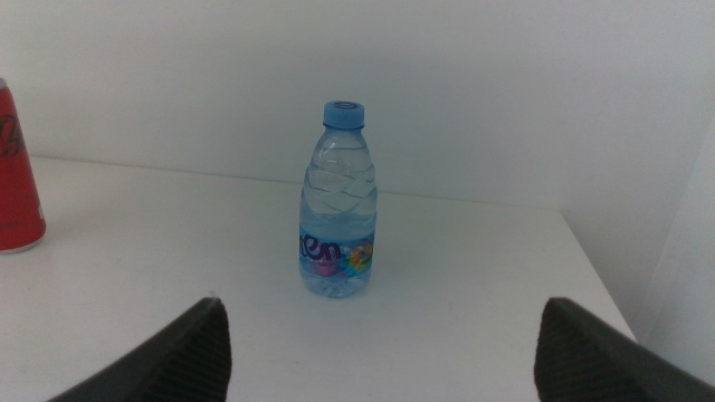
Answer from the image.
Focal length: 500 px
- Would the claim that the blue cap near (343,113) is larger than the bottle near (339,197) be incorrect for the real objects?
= yes
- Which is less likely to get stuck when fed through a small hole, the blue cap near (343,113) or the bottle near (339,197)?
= the blue cap
